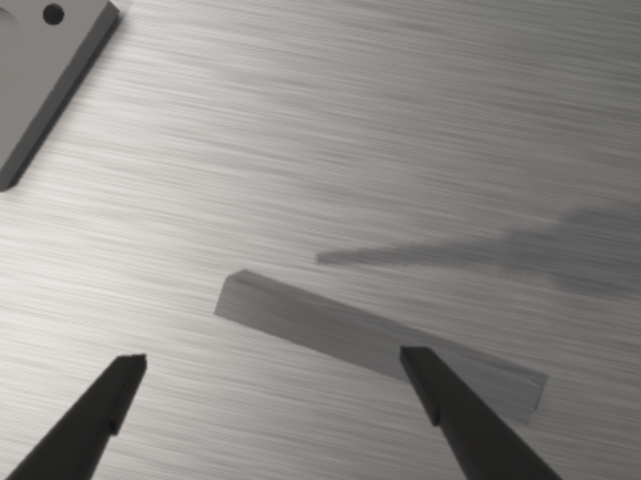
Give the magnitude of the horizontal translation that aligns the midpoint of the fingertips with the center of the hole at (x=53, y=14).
16.0 cm
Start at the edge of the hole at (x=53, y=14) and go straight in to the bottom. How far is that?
1.1 cm
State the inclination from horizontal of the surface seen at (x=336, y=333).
0 degrees
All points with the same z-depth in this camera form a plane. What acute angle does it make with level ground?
3 degrees
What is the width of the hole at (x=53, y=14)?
1.0 cm
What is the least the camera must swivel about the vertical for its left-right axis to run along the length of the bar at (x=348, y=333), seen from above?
19 degrees
